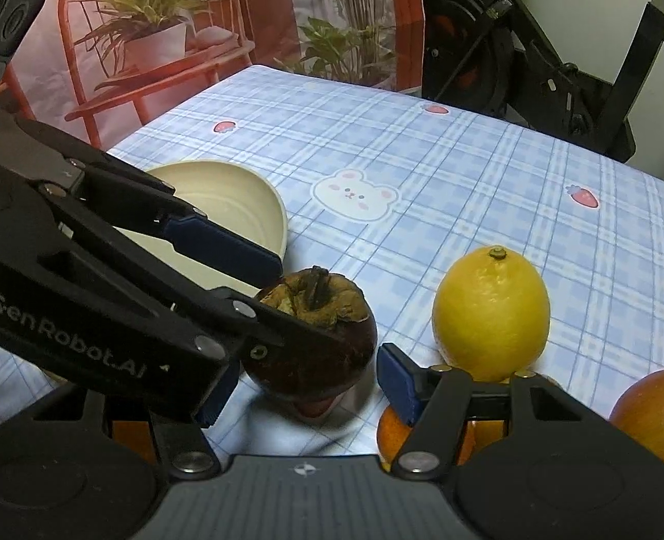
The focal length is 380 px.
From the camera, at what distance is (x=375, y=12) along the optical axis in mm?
842

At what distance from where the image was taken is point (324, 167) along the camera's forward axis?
309 millimetres

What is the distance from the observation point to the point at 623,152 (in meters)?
0.718

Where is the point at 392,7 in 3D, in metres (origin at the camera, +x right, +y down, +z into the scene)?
(0.175, -0.697, 0.851)

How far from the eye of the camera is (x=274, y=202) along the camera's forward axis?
0.230 m

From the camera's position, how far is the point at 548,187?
271 millimetres

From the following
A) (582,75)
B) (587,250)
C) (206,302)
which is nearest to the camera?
(206,302)

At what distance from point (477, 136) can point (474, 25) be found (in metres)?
0.798

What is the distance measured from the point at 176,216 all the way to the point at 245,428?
0.343ft

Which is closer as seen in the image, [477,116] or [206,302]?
[206,302]

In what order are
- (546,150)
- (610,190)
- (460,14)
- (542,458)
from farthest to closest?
(460,14)
(546,150)
(610,190)
(542,458)

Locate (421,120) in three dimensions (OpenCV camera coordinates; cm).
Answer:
(9.0, -14.6, 35.2)

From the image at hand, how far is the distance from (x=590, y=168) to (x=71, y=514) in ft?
1.278

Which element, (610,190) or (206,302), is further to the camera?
(610,190)

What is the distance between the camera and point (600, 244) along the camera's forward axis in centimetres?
22.6

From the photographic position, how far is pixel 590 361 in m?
0.174

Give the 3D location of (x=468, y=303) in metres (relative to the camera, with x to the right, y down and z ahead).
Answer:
(0.055, 0.014, 0.149)

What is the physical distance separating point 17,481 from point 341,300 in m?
0.112

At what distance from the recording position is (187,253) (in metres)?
0.149

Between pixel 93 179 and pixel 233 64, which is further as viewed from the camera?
pixel 233 64

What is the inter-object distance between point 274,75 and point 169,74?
400 millimetres

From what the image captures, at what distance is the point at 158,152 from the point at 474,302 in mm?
346

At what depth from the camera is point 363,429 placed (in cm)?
16.9
